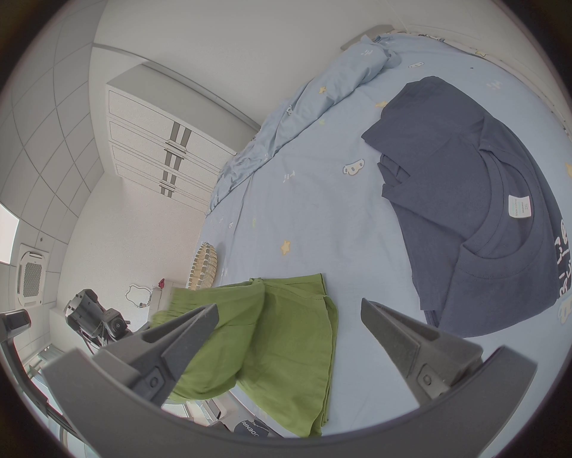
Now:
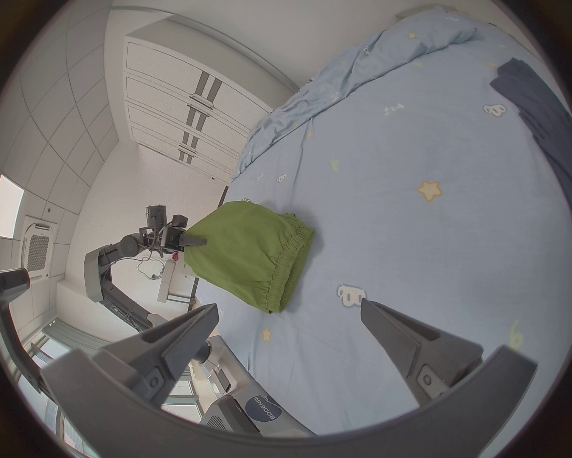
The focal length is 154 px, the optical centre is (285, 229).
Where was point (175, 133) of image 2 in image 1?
[155, 171]
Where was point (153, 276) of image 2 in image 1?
[141, 304]
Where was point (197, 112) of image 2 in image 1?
[173, 155]
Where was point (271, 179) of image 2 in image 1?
[226, 225]
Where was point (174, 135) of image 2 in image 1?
[154, 173]
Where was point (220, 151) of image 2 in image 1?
[196, 187]
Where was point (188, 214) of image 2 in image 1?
[171, 244]
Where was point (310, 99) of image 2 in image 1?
[251, 157]
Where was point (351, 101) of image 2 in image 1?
[274, 162]
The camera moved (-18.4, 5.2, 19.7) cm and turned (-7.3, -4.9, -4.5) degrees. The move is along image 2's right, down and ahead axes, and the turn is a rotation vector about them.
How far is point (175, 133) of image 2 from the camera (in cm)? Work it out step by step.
In image 1: (155, 171)
Lens distortion: too large to triangulate
Depth by eye ≈ 135.9 cm
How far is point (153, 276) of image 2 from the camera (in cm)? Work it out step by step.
In image 1: (141, 304)
Lens distortion: too large to triangulate
Depth by eye ≈ 234.4 cm
